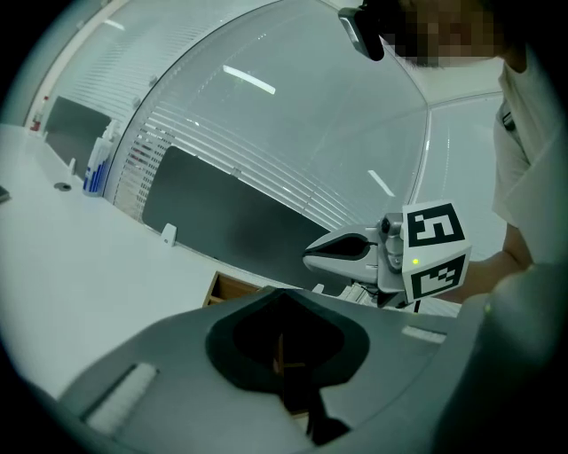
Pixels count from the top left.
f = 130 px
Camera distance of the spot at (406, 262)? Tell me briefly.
The camera is 9.9 centimetres from the spot at (406, 262).
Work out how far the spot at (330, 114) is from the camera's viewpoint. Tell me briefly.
Depth: 39.7 centimetres.
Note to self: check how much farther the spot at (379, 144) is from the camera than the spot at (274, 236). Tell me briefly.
My estimate is 8.4 centimetres.
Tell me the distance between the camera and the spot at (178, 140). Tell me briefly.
Estimated at 29.8 centimetres.
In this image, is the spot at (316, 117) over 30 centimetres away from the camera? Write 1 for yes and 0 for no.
1
